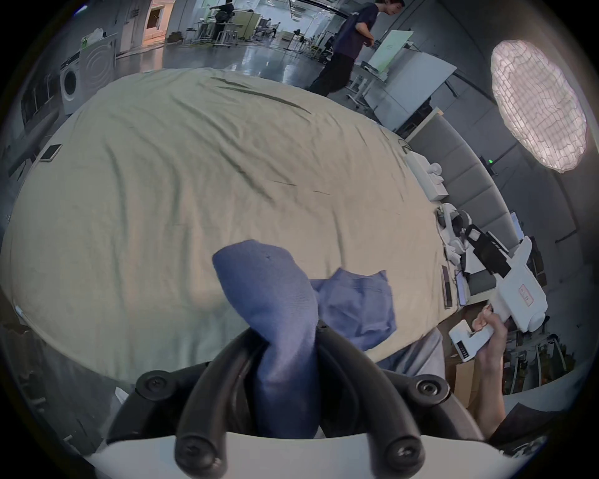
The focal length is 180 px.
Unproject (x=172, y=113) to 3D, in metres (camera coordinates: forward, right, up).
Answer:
(0.326, -0.356, 0.354)

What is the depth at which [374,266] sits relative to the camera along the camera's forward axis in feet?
1.24

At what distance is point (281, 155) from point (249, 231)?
22.5cm

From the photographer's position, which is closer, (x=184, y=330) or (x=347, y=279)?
(x=184, y=330)

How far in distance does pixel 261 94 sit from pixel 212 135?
360 millimetres

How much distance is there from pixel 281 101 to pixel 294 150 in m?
0.33

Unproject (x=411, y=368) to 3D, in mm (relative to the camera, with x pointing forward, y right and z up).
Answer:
(348, 314, -363)

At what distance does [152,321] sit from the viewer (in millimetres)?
176

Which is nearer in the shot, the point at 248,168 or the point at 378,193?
the point at 248,168

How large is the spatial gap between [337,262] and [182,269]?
274 mm

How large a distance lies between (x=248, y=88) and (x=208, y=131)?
1.284 feet

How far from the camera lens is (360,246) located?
1.260 ft

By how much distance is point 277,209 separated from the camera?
13.09 inches

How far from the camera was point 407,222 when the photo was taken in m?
0.53

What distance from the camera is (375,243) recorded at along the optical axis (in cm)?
41.1

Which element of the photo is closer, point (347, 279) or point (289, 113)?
point (347, 279)

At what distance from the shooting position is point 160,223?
232mm

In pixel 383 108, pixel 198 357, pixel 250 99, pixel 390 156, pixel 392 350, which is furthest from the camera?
pixel 383 108

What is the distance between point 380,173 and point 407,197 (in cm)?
15.3

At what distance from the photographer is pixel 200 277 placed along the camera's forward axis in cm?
23.2

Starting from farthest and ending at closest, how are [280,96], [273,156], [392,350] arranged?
[280,96] > [273,156] > [392,350]

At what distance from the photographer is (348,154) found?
1.778 feet

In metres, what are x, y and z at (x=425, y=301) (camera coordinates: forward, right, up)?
(0.416, 0.370, -0.178)
